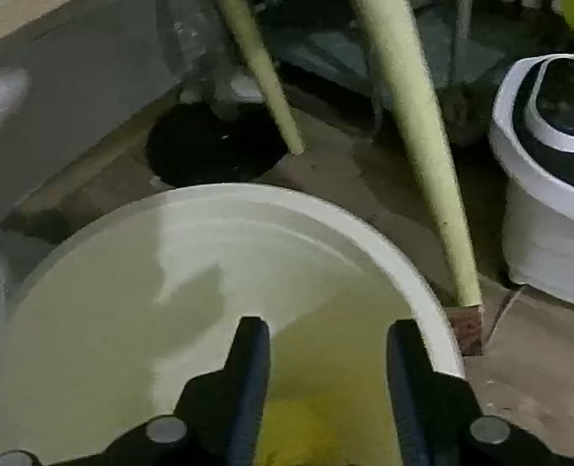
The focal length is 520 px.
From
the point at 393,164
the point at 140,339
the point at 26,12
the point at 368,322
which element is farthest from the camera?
the point at 393,164

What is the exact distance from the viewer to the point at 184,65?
1064 mm

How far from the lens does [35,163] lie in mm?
1182

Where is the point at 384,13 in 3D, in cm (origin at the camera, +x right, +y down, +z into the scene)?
(8.2, -18.8, 40.7)

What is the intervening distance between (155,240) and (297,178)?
83.4 cm

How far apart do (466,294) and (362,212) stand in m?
0.34

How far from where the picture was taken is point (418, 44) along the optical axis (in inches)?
17.33

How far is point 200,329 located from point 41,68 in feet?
3.27

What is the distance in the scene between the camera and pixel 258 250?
0.29 metres

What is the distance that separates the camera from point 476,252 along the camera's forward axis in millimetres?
912

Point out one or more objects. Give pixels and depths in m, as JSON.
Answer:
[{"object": "table leg", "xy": [402, 90], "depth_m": 0.472}]

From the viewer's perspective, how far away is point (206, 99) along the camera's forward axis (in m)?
1.19

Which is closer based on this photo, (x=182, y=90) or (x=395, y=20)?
(x=395, y=20)

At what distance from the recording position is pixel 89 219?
1129mm

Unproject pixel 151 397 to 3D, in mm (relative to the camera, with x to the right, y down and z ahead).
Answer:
(-89, 107, 314)

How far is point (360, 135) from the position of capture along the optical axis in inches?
45.44

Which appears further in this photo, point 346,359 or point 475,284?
point 475,284

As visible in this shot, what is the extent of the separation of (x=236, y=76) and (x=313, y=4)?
15.31 inches
